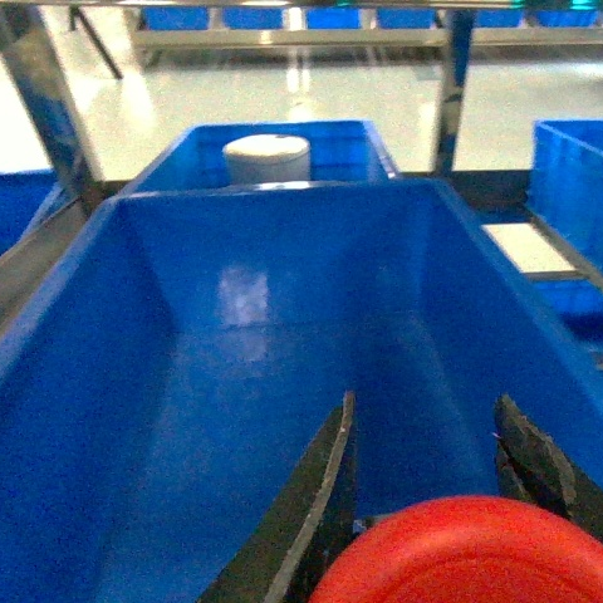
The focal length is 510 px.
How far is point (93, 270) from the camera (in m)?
0.43
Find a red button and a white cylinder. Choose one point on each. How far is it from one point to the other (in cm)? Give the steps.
Red button: pixel (480, 552), depth ~ 6.2 cm
White cylinder: pixel (265, 157), depth ~ 82.7 cm
Gap across the image ~ 34.3 cm
Depth gap = 82.7 - 6.2 = 76.5 cm
Total distance = sqrt(gap across the image**2 + depth gap**2) = sqrt(34.3**2 + 76.5**2) = 83.8 cm
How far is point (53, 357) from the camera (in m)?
0.35
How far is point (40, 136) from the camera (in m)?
0.84
